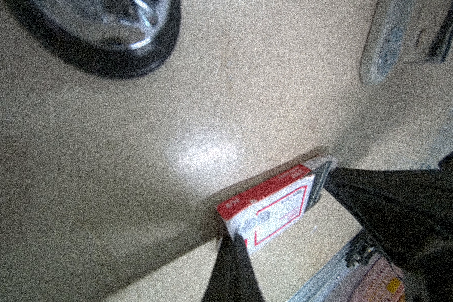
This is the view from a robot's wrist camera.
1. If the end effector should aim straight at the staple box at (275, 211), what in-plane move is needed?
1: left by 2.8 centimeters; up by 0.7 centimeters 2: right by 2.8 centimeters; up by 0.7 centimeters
2
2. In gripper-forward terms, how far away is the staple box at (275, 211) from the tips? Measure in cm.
1.6 centimeters
